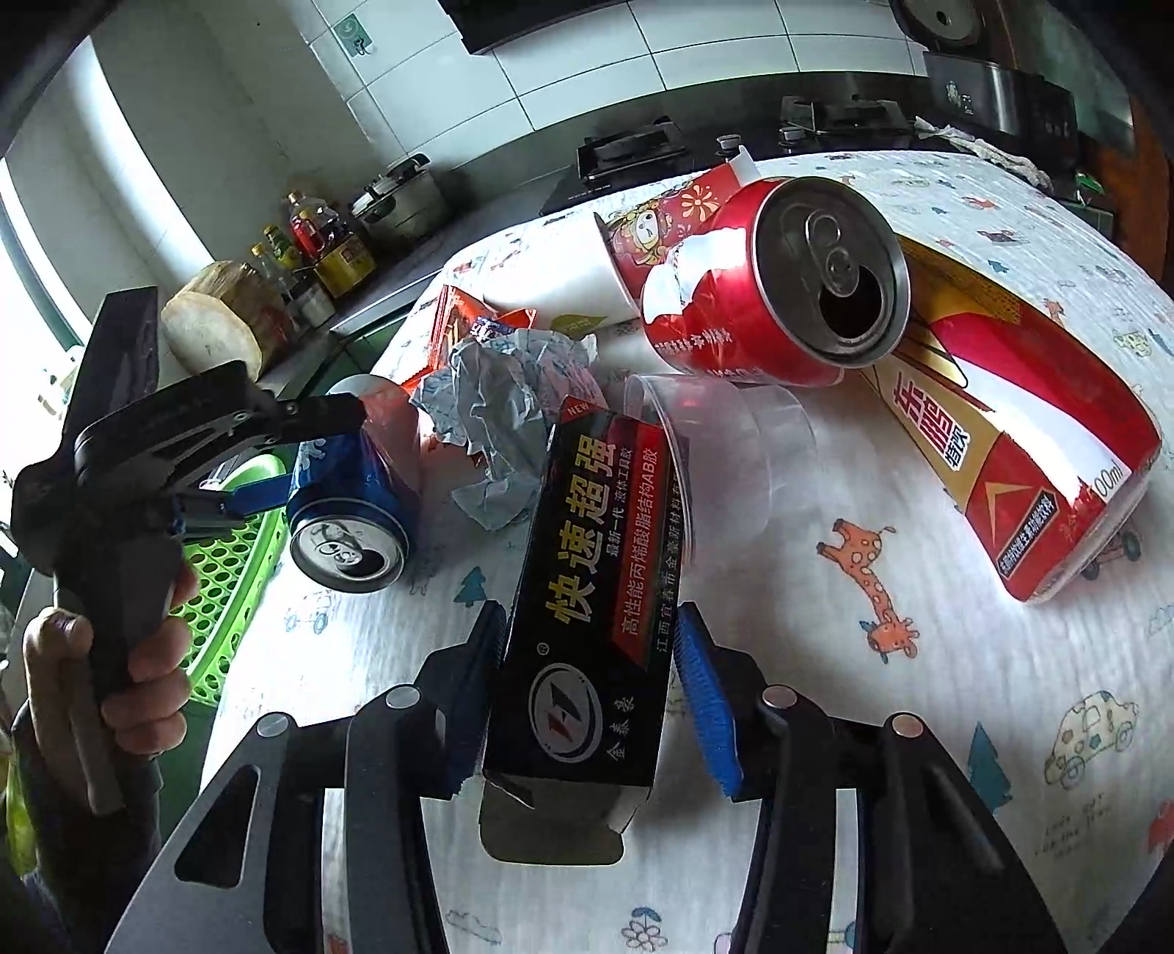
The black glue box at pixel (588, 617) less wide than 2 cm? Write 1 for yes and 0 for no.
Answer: 0
